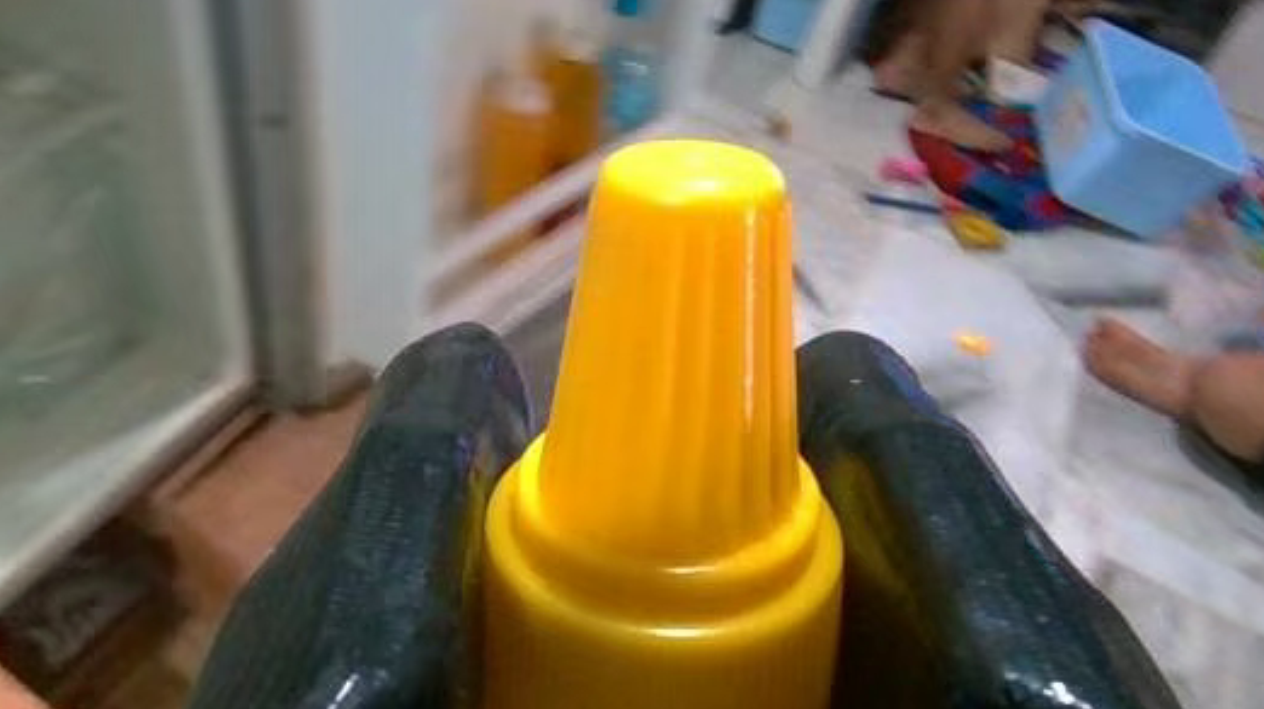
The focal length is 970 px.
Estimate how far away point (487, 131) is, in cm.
74.0
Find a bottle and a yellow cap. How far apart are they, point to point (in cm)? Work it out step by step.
Bottle: pixel (633, 68), depth ≈ 79.8 cm
Yellow cap: pixel (664, 535), depth ≈ 6.5 cm
Gap across the image ≈ 23.2 cm
Depth gap = 79.8 - 6.5 = 73.3 cm
Total distance = √(gap across the image² + depth gap²) = √(23.2² + 73.3²) = 76.9 cm
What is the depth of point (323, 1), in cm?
53.9
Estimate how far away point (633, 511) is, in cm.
6.5
